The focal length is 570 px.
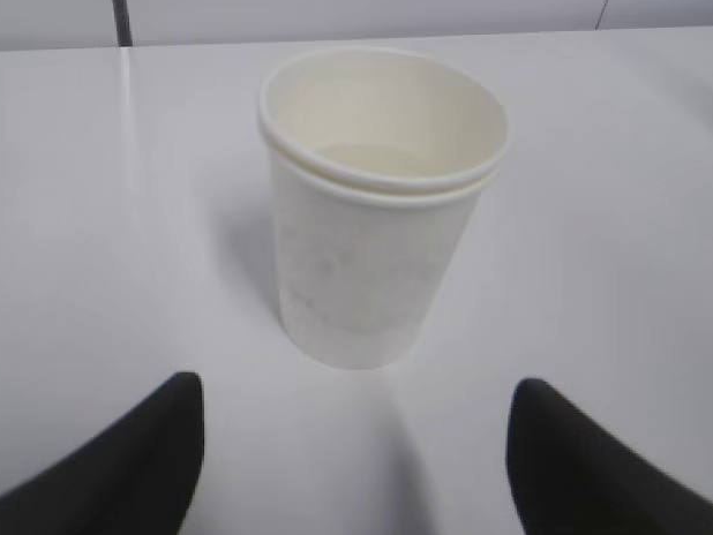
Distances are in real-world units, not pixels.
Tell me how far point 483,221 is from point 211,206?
0.122m

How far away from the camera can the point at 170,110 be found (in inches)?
11.76

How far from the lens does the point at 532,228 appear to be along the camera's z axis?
0.262 metres

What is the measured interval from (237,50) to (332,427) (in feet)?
0.908

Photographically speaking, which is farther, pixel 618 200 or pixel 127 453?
pixel 618 200

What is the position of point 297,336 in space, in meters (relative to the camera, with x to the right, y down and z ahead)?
(-0.020, 0.023, 0.191)

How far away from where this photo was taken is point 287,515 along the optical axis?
154 mm

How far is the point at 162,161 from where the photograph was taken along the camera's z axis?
263mm

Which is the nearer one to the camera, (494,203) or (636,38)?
(494,203)

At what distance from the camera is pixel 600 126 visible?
34.7 centimetres

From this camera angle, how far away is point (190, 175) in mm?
259

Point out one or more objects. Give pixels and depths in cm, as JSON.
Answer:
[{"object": "cup", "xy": [376, 225], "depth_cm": 13.7}]

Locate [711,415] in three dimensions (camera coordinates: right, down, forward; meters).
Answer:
(0.120, 0.050, 0.196)

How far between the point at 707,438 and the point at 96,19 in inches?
14.58

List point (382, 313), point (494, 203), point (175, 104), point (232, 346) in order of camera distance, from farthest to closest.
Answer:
point (175, 104) → point (494, 203) → point (232, 346) → point (382, 313)

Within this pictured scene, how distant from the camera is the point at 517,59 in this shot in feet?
1.341

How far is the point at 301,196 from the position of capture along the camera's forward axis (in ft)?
0.455

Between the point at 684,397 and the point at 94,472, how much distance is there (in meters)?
0.195
